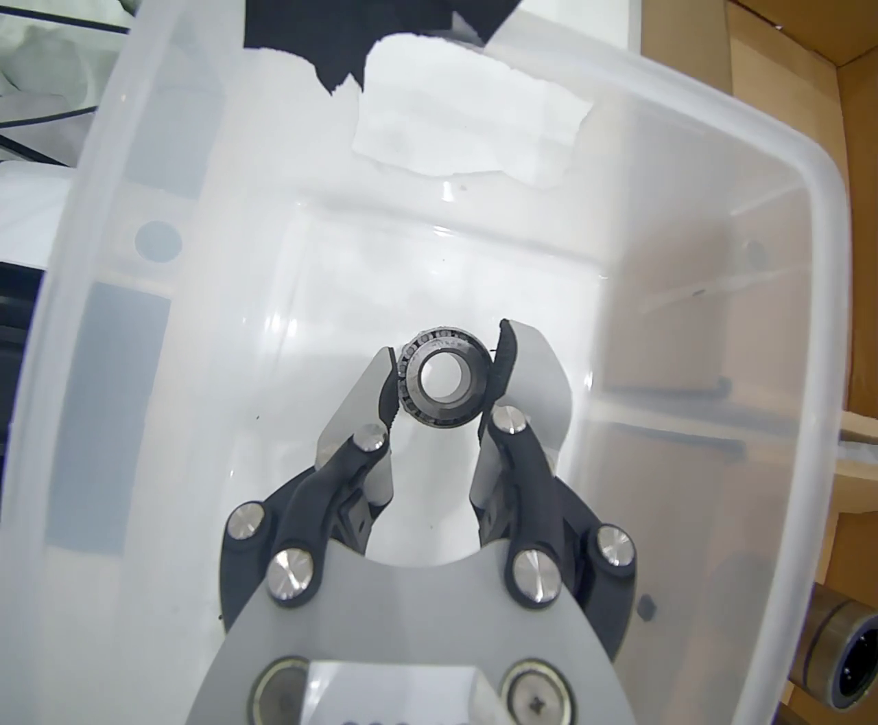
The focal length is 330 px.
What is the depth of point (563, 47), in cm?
7.6
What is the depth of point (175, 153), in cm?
8.0
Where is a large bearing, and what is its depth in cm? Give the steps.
Position in the image: (455, 408)
Edge pixels: (433, 426), (451, 328)
Apparent size = sqrt((451 - 433)^2 + (426 - 328)^2) = 100 px
Actual size ≈ 3.7 cm
Distance from the camera = focal length * actual size / apparent size = 330 * 3.7 / 100 = 12.2 cm
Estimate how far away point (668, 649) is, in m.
0.102
